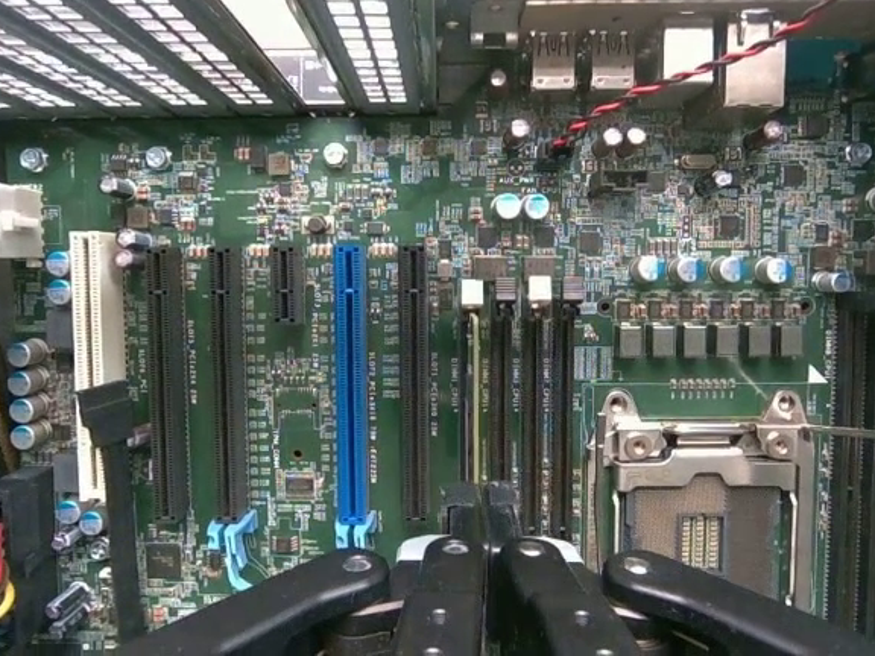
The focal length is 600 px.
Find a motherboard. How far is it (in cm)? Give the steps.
Location: (353, 315)
Opposite edges: (23, 380), (835, 343)
Apparent size = √((835 - 23)² + (380 - 343)²) = 813 px
Actual size ≈ 26.8 cm
Distance from the camera = focal length × actual size / apparent size = 600 × 26.8 / 813 = 19.8 cm
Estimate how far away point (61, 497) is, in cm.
20.1
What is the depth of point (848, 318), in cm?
19.3
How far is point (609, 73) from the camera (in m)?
0.178
